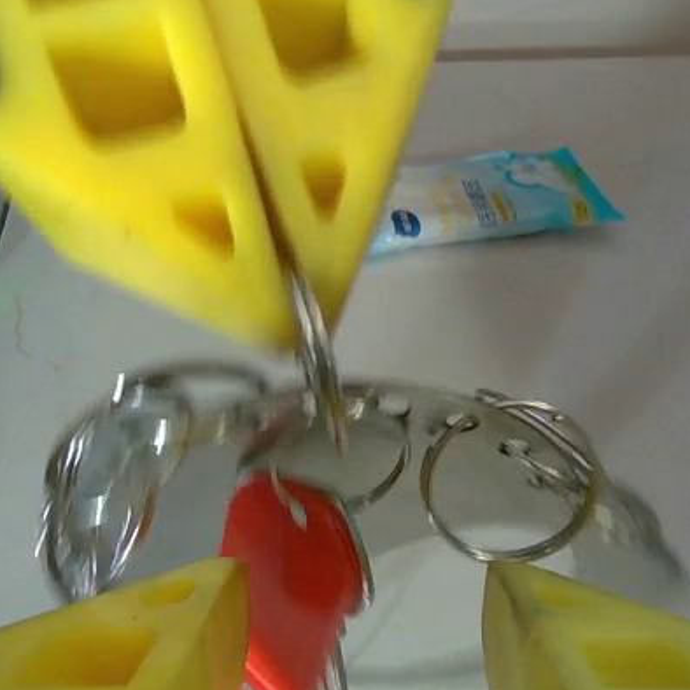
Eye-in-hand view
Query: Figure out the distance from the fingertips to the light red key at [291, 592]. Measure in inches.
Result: 0.5 in.
